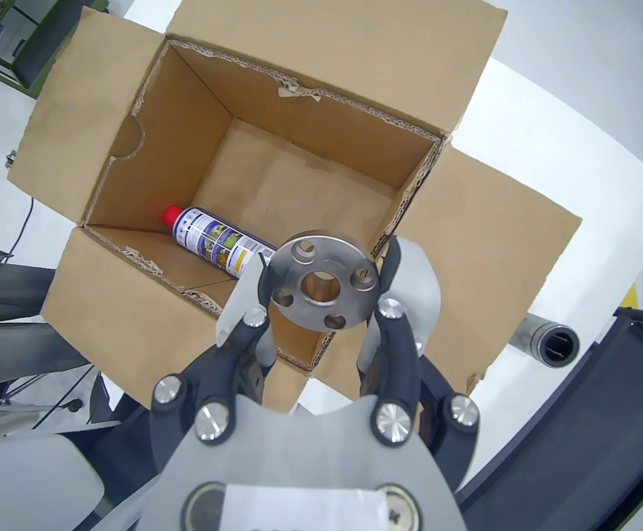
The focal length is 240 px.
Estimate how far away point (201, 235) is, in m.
0.33
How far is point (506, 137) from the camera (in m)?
0.32
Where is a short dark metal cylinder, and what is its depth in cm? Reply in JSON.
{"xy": [547, 342], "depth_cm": 27.2}
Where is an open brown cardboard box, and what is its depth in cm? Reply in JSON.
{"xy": [301, 166], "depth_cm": 36.6}
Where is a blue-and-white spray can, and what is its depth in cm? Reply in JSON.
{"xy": [221, 238], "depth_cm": 32.5}
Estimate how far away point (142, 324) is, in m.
0.24
